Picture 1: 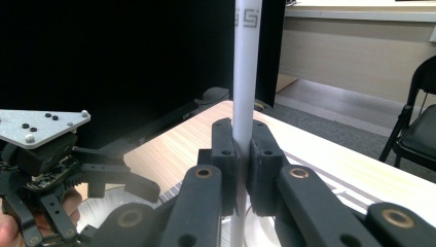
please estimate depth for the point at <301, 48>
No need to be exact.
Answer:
Approx. 62 inches.
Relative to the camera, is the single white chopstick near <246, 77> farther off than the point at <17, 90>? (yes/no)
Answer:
No.
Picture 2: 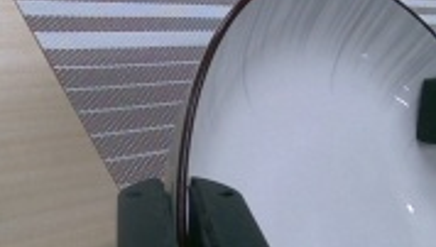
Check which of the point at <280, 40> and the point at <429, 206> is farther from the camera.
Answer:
The point at <429, 206>.
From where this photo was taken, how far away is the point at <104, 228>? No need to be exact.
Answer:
Approx. 7 inches.
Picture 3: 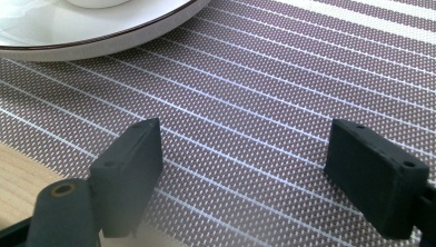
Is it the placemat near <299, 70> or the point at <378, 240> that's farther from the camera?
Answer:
The placemat near <299, 70>.
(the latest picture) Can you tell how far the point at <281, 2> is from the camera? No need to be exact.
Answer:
Approx. 6 inches.
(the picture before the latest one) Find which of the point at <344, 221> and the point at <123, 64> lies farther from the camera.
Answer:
The point at <123, 64>.
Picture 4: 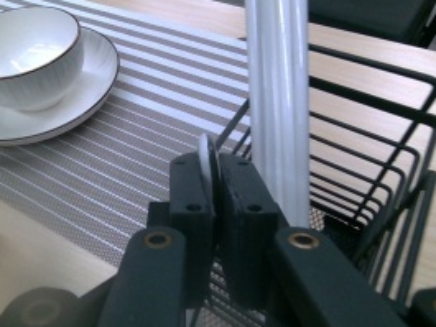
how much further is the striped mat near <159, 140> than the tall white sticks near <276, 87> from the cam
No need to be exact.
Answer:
Approx. 6 inches.
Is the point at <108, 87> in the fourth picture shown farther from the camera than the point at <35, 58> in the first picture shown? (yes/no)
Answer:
No.
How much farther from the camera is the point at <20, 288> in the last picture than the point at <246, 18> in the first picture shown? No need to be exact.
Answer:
7 inches.
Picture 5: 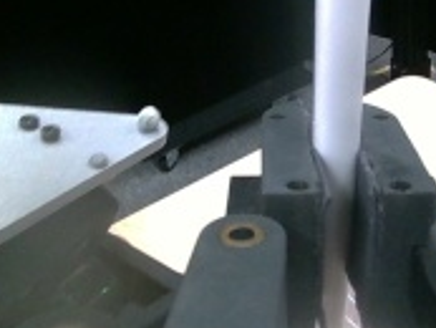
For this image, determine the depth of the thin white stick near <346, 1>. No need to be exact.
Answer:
Approx. 3 inches.
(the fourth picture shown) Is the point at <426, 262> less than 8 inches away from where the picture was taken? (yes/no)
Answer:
No.
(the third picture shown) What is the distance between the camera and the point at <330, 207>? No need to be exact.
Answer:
Approx. 4 inches.
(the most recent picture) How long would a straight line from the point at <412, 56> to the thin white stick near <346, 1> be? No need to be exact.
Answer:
Approx. 66 inches.
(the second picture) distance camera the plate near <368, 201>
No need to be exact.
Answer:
Approx. 8 inches.
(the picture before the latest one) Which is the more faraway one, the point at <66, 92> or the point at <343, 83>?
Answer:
The point at <343, 83>.
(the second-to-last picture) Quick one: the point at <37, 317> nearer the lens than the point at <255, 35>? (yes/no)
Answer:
Yes.
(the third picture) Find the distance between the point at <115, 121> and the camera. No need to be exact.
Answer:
Approx. 5 inches.
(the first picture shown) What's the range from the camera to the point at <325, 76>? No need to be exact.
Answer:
Approx. 61 inches.
